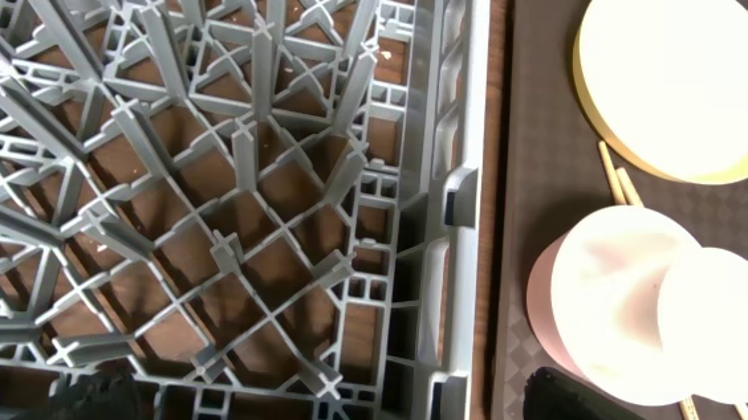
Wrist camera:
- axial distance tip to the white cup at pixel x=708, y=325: 10 centimetres
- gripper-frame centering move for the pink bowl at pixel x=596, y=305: right 15 centimetres / down 7 centimetres
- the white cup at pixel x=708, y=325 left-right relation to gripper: right
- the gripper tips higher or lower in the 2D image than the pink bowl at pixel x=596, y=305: lower
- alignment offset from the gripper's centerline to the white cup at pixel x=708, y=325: right 19 centimetres / down 6 centimetres
